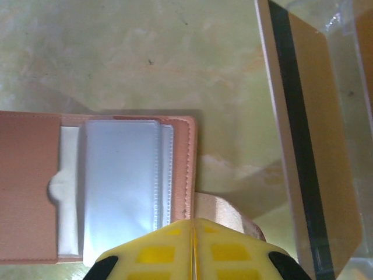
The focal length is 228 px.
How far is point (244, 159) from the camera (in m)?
0.115
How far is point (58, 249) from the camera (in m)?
0.156
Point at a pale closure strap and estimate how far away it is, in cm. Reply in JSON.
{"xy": [224, 210], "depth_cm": 11.9}
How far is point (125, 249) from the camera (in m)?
0.067
